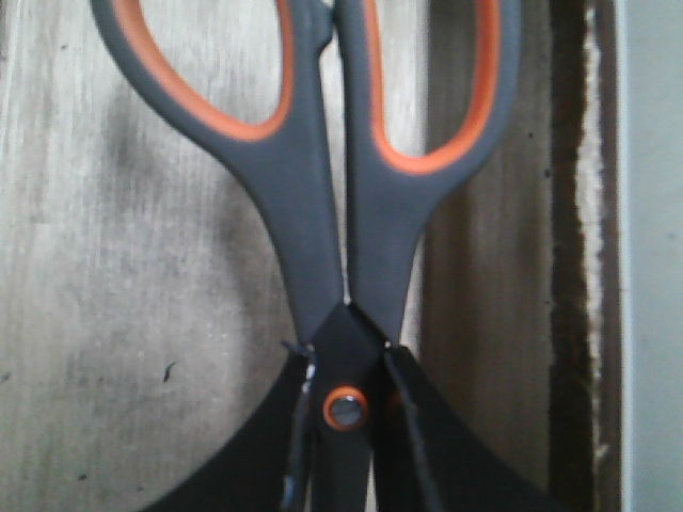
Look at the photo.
Checking: how far is the surface at (12, 322) from my camera right now? About 14.2 centimeters.
Give the depth of the surface at (204, 131) relative to the camera. Looks like 9.9 centimeters.
Please compute the straight-line distance between the surface at (340, 434) and the surface at (204, 131). 6.7 centimeters
depth of the surface at (163, 485) 15.9 centimeters.
Is the camera more than 40 centimeters away from the surface at (165, 373)? (Y/N) N
